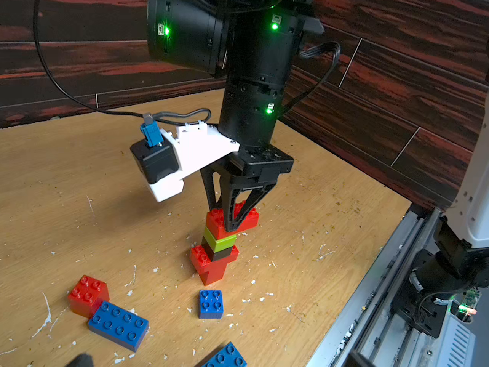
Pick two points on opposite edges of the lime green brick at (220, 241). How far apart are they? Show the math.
Real span ≈ 3.9 cm
Edge pixels: (204, 238), (233, 245)
Span in pixels = sqrt((233 - 204)^2 + (245 - 238)^2) = 30 px
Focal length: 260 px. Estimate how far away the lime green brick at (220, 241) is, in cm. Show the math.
Distance = focal length * real span / span in pixels = 260 * 3.9 / 30 = 33.8 cm
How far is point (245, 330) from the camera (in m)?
0.354
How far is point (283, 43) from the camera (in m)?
0.204
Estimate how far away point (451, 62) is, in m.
0.559
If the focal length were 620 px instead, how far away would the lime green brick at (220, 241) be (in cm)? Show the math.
Distance = focal length * real span / span in pixels = 620 * 3.9 / 30 = 80.6 cm
